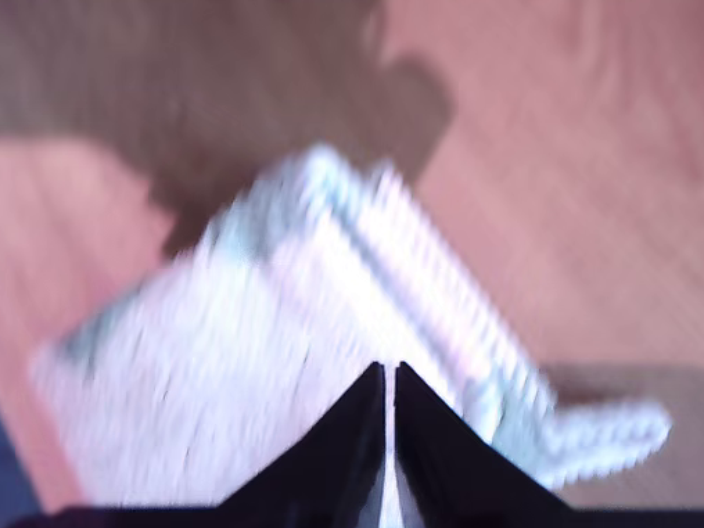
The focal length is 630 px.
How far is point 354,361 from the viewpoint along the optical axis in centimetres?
23.5

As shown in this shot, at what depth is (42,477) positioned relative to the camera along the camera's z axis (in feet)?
0.806

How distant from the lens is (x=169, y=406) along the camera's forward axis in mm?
234

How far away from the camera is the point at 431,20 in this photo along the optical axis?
0.263 metres

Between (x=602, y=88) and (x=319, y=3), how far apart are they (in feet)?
0.408

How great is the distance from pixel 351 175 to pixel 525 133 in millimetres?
74

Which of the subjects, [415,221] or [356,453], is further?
[415,221]

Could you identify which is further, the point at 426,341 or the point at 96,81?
the point at 96,81

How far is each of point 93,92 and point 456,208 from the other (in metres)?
0.161

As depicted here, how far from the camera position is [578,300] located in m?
0.241

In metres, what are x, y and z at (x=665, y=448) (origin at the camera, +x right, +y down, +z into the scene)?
(0.116, 0.068, 0.230)

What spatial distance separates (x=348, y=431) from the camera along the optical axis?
9.9cm

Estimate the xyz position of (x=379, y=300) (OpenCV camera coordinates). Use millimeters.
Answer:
(10, 14, 238)

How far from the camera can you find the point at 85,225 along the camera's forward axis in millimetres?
261

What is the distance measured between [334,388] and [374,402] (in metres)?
0.126

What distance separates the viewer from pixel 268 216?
9.27 inches

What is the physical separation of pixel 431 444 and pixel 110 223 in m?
0.204

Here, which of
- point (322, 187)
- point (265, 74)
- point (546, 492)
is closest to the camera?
point (546, 492)

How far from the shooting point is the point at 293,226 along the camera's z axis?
0.777ft

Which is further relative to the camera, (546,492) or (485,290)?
(485,290)

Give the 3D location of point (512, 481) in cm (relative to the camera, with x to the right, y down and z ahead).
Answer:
(2.1, 2.9, 8.4)

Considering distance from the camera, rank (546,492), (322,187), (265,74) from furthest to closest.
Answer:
(265,74) → (322,187) → (546,492)

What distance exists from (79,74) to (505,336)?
0.681 ft
